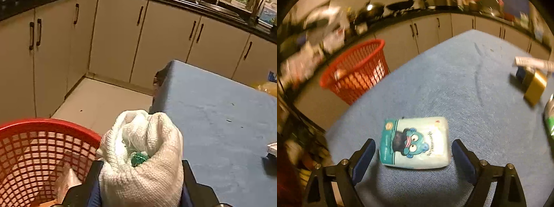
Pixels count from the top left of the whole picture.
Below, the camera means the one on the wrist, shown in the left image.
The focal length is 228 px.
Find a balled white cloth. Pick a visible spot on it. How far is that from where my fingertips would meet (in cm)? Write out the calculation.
Where the fingertips would meet: pixel (140, 167), depth ≈ 13.1 cm
Balled white cloth: pixel (142, 175), depth ≈ 9.3 cm
Ahead = object depth - fingertip depth = 9.3 - 13.1 = -3.8 cm
Right of the fingertips ≈ 0.1 cm
Down from the fingertips ≈ -0.6 cm
Total distance = √(ahead² + right² + down²) = √((-3.8)² + 0.1² + (-0.6)²) = 3.8 cm
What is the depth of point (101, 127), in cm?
142.6
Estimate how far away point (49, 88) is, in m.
1.216
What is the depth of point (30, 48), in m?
0.885
